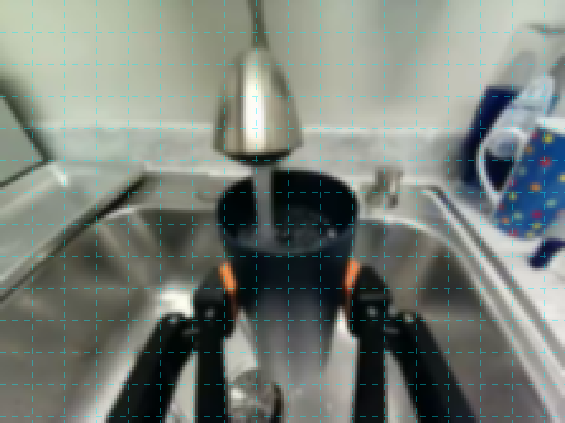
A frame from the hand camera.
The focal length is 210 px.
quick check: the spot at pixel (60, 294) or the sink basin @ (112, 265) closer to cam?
the spot at pixel (60, 294)
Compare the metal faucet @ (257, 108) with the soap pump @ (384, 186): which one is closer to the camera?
the metal faucet
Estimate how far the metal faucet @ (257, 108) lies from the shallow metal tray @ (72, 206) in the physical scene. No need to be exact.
439 mm
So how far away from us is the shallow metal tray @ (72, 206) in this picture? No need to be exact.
374 mm
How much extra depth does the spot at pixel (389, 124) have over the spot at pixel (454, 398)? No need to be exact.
309 mm
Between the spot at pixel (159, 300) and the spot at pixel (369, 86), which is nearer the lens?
the spot at pixel (369, 86)
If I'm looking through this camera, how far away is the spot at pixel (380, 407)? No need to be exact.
76 mm
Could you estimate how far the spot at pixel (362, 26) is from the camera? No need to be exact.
314 mm
